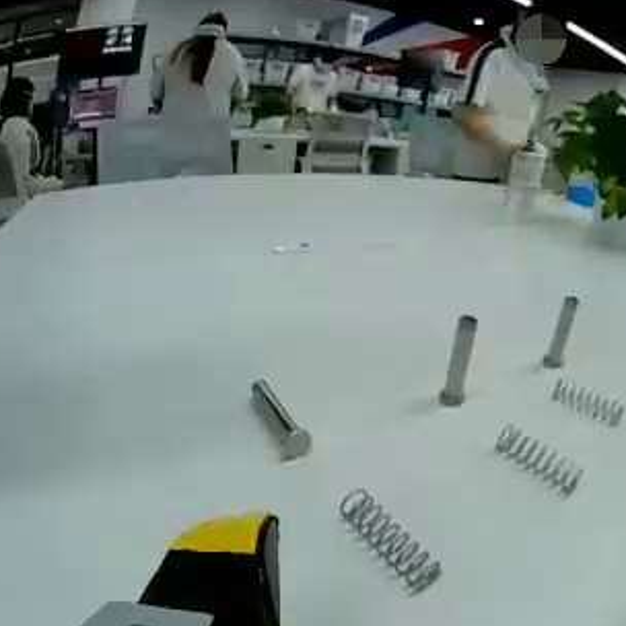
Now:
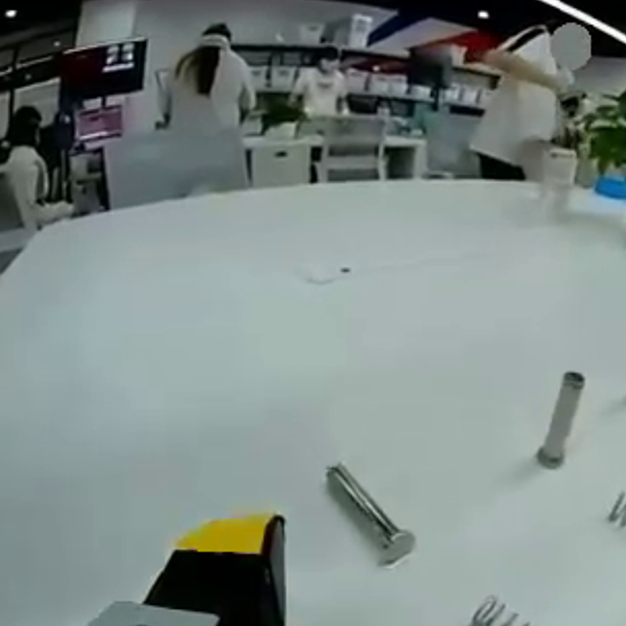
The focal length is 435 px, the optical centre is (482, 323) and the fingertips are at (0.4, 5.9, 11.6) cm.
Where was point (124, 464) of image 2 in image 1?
[89, 384]
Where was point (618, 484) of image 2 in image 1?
[512, 426]
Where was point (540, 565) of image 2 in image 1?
[421, 478]
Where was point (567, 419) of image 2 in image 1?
[464, 358]
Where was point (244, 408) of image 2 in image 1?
[197, 343]
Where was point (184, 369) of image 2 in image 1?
[152, 313]
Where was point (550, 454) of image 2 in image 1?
[452, 394]
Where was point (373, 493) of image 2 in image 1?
[288, 407]
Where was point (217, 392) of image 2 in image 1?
[177, 331]
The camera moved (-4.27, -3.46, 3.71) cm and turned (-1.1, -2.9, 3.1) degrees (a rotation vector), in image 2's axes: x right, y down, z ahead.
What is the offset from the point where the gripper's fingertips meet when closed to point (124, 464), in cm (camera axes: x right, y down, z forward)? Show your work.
Same point in image 1: (89, 384)
Lens distortion: too large to triangulate
Depth by eye: about 17.4 cm
Right of the camera: about -20.2 cm
Down from the camera: about 8.0 cm
Offset = (right, down, depth) - fingertips = (-20.2, 8.0, 17.4) - (0.4, 5.9, 11.6) = (-20.6, 2.1, 5.8) cm
Would the fingertips close on that exact spot? no
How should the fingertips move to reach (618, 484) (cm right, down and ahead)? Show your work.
Same point in image 1: (512, 426)
Lens distortion: too large to triangulate
Depth by eye: about 22.9 cm
Right of the camera: about 7.9 cm
Down from the camera: about 9.3 cm
Offset = (right, down, depth) - fingertips = (7.9, 9.3, 22.9) - (0.4, 5.9, 11.6) = (7.5, 3.4, 11.3) cm
Would the fingertips close on that exact spot? no
